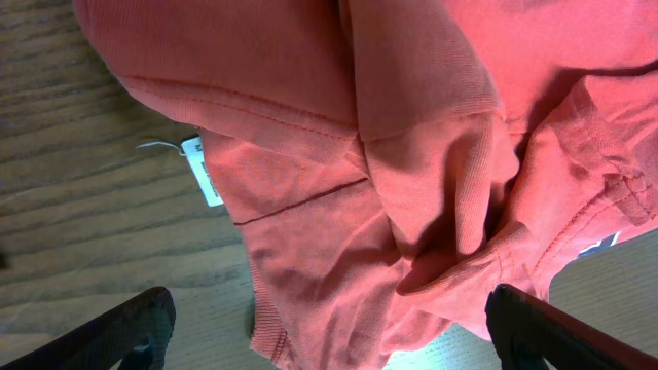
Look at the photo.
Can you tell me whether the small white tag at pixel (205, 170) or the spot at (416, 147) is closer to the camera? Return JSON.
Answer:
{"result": "spot at (416, 147)"}
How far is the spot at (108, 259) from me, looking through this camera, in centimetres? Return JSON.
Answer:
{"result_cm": 15.6}
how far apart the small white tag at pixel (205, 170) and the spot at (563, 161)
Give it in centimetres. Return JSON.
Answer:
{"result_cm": 15.9}
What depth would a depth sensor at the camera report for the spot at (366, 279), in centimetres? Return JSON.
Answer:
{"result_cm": 15.5}
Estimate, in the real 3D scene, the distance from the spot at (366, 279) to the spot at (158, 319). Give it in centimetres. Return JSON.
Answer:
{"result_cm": 9.2}
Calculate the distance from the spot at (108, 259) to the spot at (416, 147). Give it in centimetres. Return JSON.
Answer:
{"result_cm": 14.9}
